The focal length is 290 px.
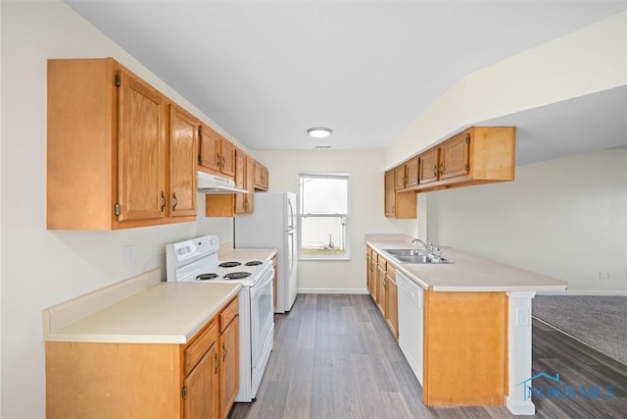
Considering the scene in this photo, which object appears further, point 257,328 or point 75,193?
point 257,328

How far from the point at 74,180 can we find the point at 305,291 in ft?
13.4

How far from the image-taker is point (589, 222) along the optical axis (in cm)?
483

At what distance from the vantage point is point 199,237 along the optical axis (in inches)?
110

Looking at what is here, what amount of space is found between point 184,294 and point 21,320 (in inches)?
31.3

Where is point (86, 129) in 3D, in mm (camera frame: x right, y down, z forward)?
(-1009, -357, 1300)

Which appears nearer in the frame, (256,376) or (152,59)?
(152,59)

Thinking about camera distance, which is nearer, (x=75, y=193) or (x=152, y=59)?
(x=75, y=193)

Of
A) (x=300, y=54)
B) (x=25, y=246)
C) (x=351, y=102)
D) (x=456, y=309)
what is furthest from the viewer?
(x=351, y=102)

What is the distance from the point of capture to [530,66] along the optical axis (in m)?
1.79

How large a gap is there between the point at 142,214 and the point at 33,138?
0.52 m

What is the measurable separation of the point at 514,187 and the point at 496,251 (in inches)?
43.7

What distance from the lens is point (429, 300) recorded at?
2.22 m

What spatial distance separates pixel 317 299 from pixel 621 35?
4.24m

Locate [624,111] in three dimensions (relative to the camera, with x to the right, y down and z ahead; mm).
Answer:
(1956, -616, 1838)

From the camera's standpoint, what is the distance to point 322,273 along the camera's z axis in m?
4.98

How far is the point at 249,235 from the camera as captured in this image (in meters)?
4.06

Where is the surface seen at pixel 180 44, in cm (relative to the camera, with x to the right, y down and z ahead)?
(-79, -98, 174)

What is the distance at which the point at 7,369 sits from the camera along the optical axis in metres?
1.16

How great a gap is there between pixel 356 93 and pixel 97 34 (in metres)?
1.78

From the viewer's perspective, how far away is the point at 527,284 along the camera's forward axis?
6.91ft

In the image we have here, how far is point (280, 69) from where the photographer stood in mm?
2043

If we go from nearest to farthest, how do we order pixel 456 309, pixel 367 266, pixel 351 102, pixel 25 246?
pixel 25 246 → pixel 456 309 → pixel 351 102 → pixel 367 266
